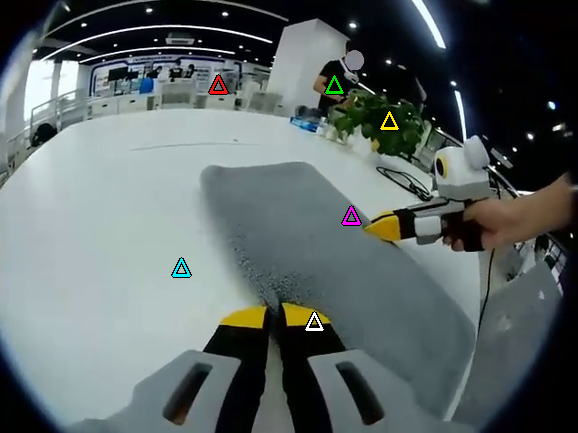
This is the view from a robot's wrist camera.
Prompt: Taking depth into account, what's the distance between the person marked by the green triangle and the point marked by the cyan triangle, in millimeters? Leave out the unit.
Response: 1775

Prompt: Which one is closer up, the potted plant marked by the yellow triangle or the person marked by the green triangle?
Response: potted plant

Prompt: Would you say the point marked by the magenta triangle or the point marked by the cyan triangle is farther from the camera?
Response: point marked by the magenta triangle

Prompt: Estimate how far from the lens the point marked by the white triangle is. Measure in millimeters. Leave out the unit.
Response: 85

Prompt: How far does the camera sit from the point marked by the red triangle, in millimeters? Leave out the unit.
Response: 2659

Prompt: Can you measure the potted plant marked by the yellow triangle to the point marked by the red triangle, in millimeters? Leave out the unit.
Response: 3311

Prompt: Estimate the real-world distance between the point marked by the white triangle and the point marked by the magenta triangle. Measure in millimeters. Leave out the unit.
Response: 176

